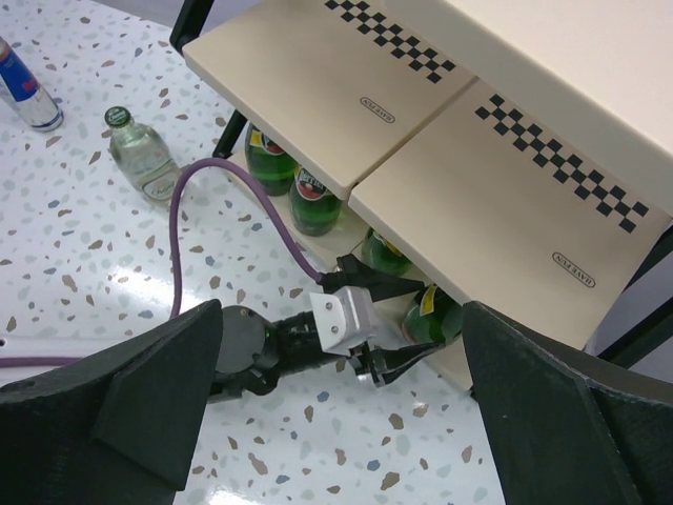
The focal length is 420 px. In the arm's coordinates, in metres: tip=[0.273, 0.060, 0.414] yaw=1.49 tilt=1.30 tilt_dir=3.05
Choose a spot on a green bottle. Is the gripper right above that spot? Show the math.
Green bottle: pixel (313, 205)
Spot straight below the gripper: (324, 404)
Error right in the picture ≈ -0.020 m
Error up in the picture ≈ 0.213 m
Picture right, in the arm's axes = (cos(yaw), sin(yaw)) = (cos(1.49), sin(1.49)) = (0.081, 0.997)
Picture up, in the arm's axes = (-sin(yaw), cos(yaw)) = (-0.997, 0.081)
Move = error right * picture right + error up * picture up = -0.020 * (0.081, 0.997) + 0.213 * (-0.997, 0.081) = (-0.214, -0.003) m
Target = tip + move = (0.273, 0.060) + (-0.214, -0.003) = (0.059, 0.057) m
Distance to move = sqrt((-0.214)^2 + (-0.003)^2) = 0.214 m
Lined up (within 0.02 m)? 0.214 >= 0.02, so no
